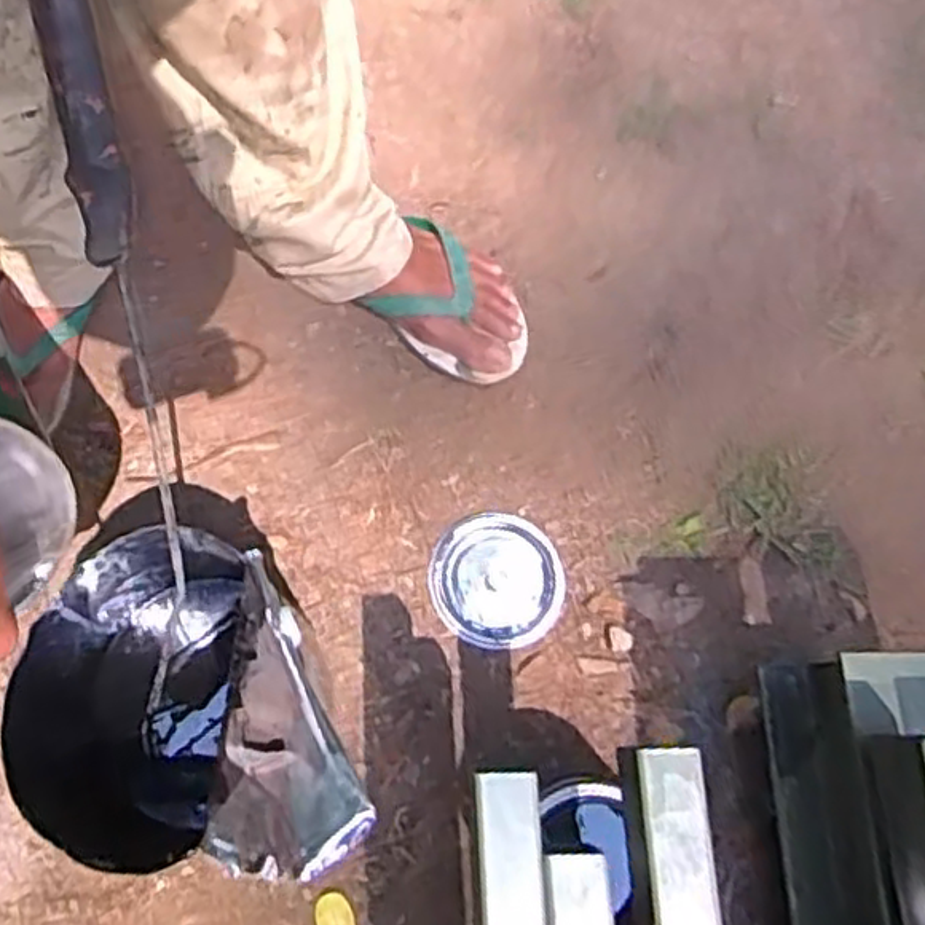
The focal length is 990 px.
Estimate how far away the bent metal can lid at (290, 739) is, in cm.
55.8
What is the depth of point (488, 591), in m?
0.793
